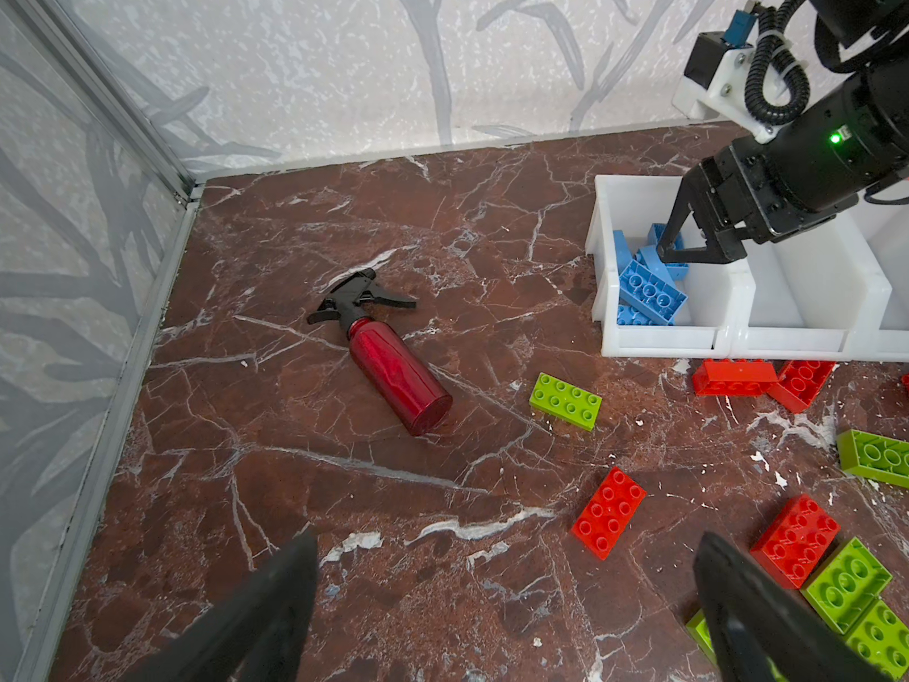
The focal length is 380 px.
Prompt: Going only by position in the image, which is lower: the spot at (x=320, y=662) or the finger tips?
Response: The spot at (x=320, y=662)

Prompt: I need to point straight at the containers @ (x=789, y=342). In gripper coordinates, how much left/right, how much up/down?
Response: 27.3 centimetres to the right, 7.8 centimetres down

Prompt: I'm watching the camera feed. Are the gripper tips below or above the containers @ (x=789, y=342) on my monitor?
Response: Below

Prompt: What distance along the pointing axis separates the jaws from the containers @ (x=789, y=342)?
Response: Approximately 25.8 centimetres

